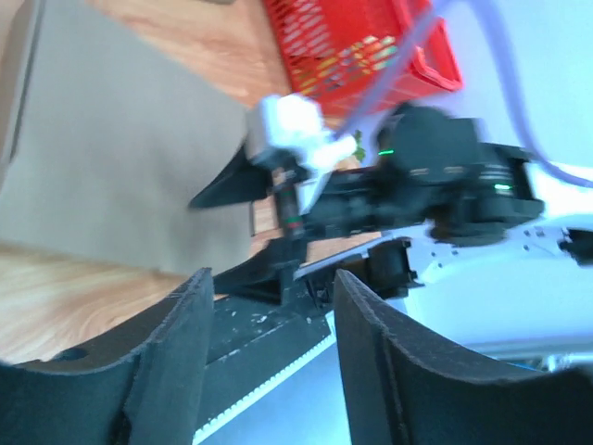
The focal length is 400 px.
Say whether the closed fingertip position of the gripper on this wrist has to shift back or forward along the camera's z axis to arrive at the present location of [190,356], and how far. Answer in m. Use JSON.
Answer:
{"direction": "back", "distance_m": 0.049}

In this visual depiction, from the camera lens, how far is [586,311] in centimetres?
78.4

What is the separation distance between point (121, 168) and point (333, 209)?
19.9 cm

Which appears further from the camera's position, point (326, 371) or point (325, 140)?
point (326, 371)

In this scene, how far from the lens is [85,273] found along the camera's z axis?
362 millimetres

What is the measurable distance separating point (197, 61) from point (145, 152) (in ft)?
0.810

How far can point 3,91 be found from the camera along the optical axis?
0.331 m

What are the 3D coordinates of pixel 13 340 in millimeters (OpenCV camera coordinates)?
(-224, 93, 302)

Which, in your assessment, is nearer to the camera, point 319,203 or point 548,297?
point 319,203

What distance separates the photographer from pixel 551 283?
80.9 cm

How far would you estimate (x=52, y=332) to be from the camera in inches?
12.84

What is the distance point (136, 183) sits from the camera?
37.3cm

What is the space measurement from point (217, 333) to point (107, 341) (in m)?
0.405

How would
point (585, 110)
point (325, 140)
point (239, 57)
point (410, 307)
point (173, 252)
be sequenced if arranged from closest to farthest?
point (325, 140) < point (173, 252) < point (239, 57) < point (585, 110) < point (410, 307)

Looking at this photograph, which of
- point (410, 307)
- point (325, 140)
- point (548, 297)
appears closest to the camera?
point (325, 140)

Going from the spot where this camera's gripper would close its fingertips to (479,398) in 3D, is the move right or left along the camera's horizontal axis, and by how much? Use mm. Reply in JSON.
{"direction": "right", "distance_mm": 30}

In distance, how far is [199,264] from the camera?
0.422m

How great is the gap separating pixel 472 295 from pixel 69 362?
94.1cm

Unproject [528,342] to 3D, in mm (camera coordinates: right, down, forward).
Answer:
(475, 247, 838)

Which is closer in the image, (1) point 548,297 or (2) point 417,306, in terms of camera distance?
(1) point 548,297

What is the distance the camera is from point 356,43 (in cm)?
66.4

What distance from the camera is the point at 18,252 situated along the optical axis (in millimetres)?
321

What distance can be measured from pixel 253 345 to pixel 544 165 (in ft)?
1.208

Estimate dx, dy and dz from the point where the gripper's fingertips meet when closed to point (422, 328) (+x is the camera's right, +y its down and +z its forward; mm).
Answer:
(37, 5, -59)

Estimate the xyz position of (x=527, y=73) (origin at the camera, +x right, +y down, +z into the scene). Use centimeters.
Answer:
(44.3, -28.6, 78.8)

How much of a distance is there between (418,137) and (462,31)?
0.709 meters

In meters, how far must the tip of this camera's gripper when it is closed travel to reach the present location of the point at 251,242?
0.365
